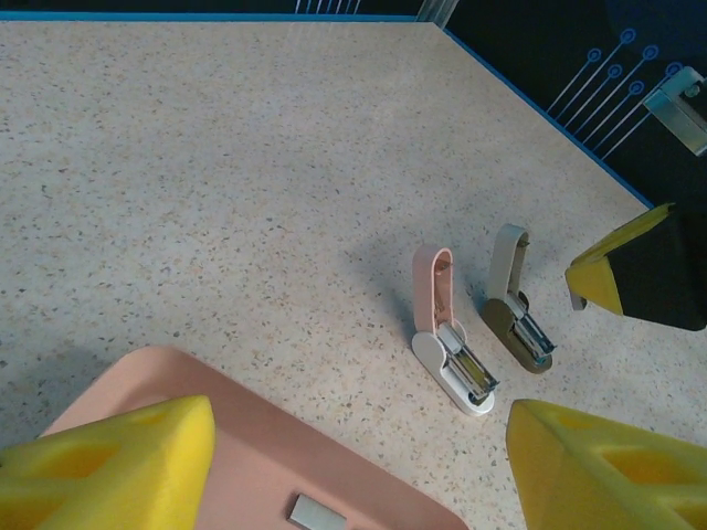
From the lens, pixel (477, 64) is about 26.0 inches away.
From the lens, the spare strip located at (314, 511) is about 8.1 inches away.
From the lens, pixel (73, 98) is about 12.3 inches away.
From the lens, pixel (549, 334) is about 13.9 inches away.
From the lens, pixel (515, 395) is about 11.8 inches away.
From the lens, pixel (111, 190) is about 10.9 inches away.
